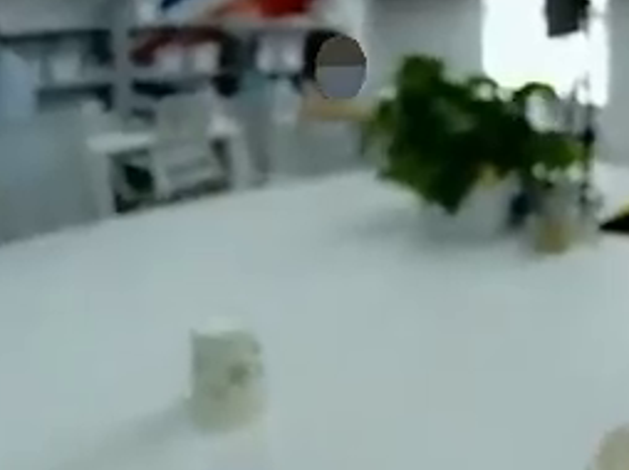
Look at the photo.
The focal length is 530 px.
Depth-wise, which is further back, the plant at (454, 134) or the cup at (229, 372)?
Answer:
the plant
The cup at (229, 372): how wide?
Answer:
around 5.4 centimeters
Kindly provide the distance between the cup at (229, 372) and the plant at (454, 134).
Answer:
around 52.5 centimeters
